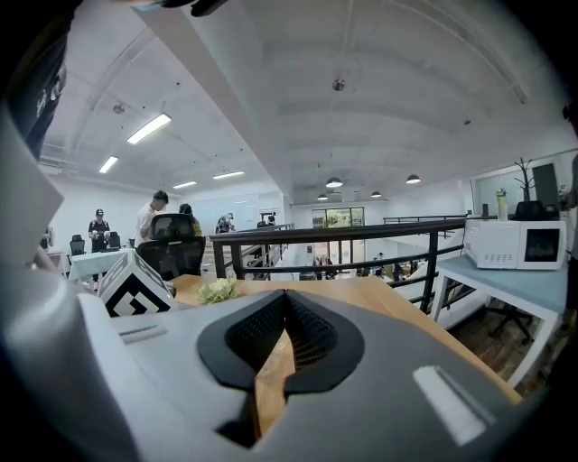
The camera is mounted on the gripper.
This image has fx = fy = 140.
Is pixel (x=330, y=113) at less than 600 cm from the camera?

Yes

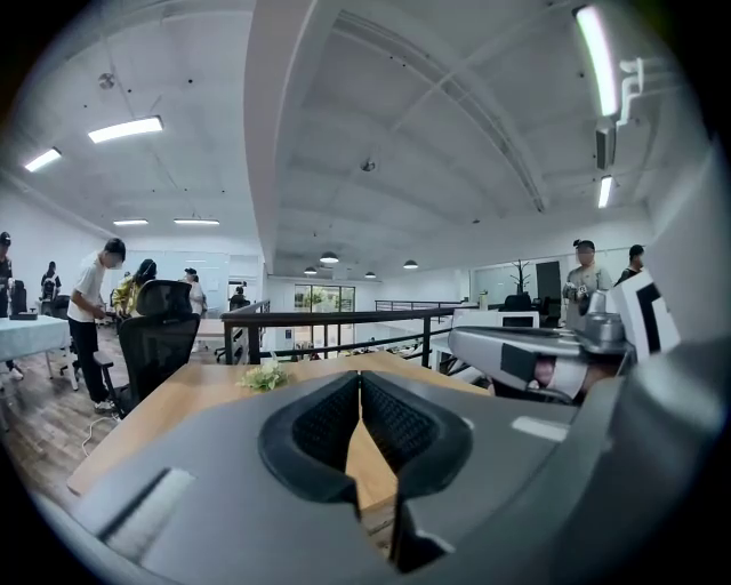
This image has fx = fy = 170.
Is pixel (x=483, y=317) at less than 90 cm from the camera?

No

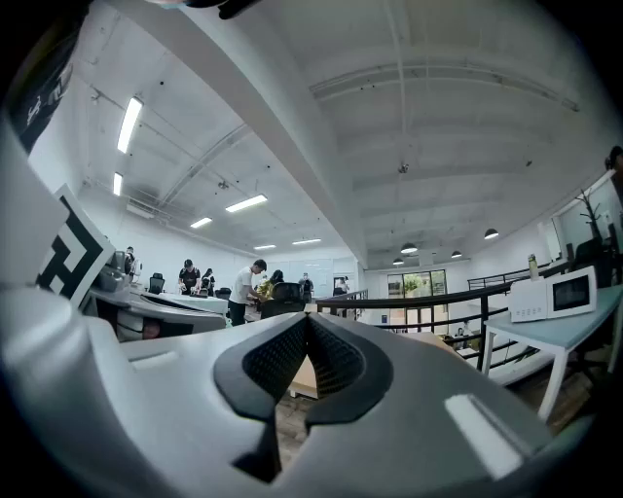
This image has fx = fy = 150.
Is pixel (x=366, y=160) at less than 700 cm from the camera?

Yes

